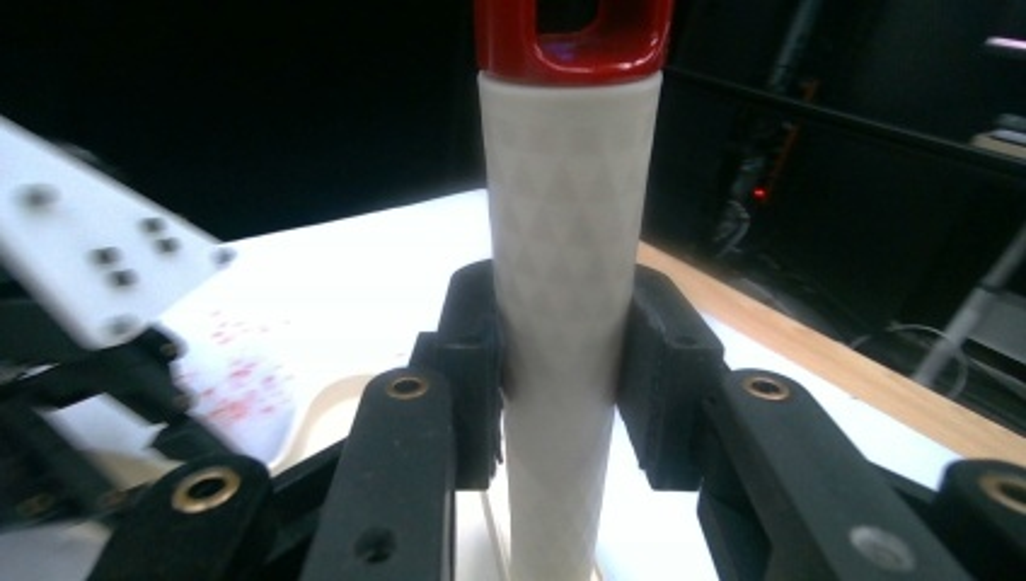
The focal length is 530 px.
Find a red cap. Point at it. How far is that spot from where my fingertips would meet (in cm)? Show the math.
Where the fingertips would meet: at (553, 320), depth ≈ 11.2 cm
Red cap: at (613, 54), depth ≈ 6.5 cm
Forward = object depth - fingertip depth = 6.5 - 11.2 = -4.7 cm
Right of the fingertips ≈ 0.4 cm
Down from the fingertips ≈ -3.6 cm
Straight-line distance = √(forward² + right² + down²) = √((-4.7)² + 0.4² + (-3.6)²) = 5.9 cm
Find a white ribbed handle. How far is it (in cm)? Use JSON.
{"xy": [567, 134], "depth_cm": 6.8}
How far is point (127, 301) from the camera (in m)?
0.142
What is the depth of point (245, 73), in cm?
89.1
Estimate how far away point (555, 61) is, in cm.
6.4
